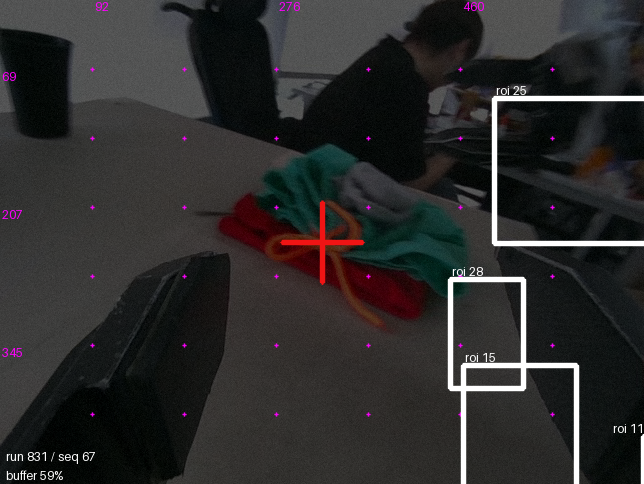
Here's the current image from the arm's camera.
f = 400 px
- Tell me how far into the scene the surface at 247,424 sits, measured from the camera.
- In this image, the depth of the surface at 247,424 is roughly 0.213 m.
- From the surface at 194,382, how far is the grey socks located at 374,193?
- The straight-line distance between the surface at 194,382 and the grey socks located at 374,193 is 0.337 m.
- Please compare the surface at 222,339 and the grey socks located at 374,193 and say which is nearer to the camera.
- Measured from the camera, the closer of the surface at 222,339 and the grey socks located at 374,193 is the surface at 222,339.
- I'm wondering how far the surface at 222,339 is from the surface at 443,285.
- The direct distance between the surface at 443,285 and the surface at 222,339 works out to 0.269 m.
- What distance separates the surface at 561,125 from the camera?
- From where the picture was taken, the surface at 561,125 is about 0.274 m away.
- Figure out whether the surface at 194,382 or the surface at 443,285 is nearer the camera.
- Between the surface at 443,285 and the surface at 194,382, the one more in the foreground is the surface at 194,382.
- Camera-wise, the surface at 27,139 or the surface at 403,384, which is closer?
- When the surface at 27,139 and the surface at 403,384 are compared by distance to the camera, the closer is the surface at 403,384.
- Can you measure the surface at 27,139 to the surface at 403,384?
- The straight-line distance between the surface at 27,139 and the surface at 403,384 is 0.505 m.
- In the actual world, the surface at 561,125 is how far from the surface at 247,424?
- The segment joining the surface at 561,125 and the surface at 247,424 has a length of 0.281 m.
